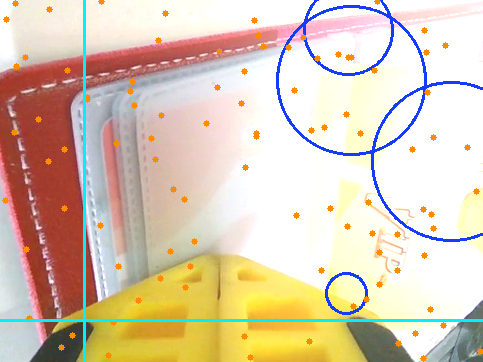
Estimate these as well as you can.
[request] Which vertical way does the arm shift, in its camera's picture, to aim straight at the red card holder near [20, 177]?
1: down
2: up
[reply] 2
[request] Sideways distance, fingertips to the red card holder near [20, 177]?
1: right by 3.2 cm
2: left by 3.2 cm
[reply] 2
